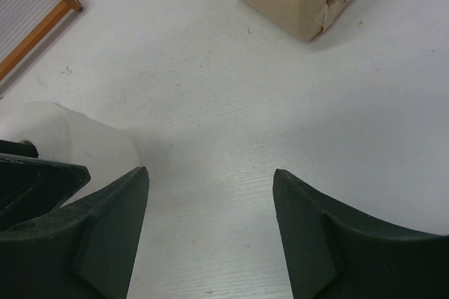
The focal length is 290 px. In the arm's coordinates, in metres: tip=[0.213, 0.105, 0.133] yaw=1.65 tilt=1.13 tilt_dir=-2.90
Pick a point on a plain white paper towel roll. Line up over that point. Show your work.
Plain white paper towel roll: pixel (73, 139)
Where the gripper would land: (257, 189)
Offset right in the picture ≈ -0.133 m
Offset up in the picture ≈ 0.037 m
Picture right, in the arm's axes = (cos(yaw), sin(yaw)) = (cos(1.65), sin(1.65)) = (-0.079, 0.997)
Picture up, in the arm's axes = (-sin(yaw), cos(yaw)) = (-0.997, -0.079)
Move = offset right × picture right + offset up × picture up = -0.133 × (-0.079, 0.997) + 0.037 × (-0.997, -0.079) = (-0.026, -0.136) m
Goal = tip + move = (0.213, 0.105) + (-0.026, -0.136) = (0.187, -0.031) m
Distance to move = √((-0.026)² + (-0.136)²) = 0.138 m
Lined up before the move (within 0.02 m)? 0.138 ≥ 0.02, so no
